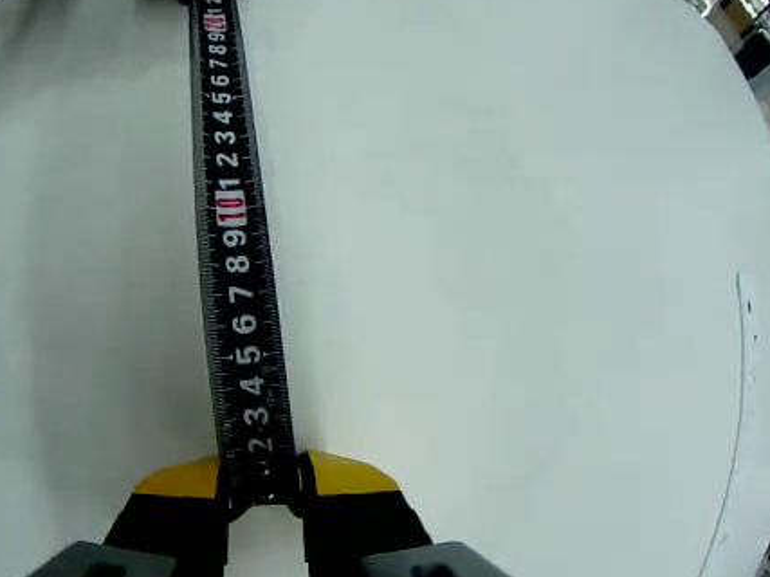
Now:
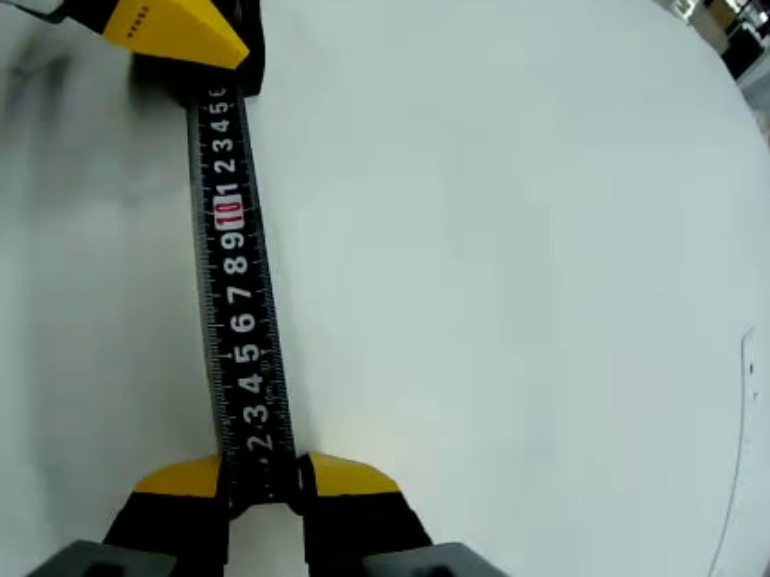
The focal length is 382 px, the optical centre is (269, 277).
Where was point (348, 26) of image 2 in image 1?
out of view
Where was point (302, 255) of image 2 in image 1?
[276, 101]
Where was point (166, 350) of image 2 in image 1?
[150, 177]
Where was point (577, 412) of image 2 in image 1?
[559, 275]
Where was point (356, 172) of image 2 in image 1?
[327, 45]
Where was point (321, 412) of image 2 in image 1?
[289, 229]
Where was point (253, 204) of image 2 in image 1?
[233, 54]
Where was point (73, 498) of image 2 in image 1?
[43, 332]
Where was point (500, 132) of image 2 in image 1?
[464, 29]
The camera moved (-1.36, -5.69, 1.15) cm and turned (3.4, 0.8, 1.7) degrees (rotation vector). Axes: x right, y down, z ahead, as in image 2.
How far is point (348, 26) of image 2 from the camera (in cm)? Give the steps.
Same point in image 1: out of view, so can't triangulate
Estimated depth: about 17.1 cm
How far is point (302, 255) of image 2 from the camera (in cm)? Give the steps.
Same point in image 1: (276, 101)
Lens distortion: too large to triangulate
Estimated depth: about 14.2 cm
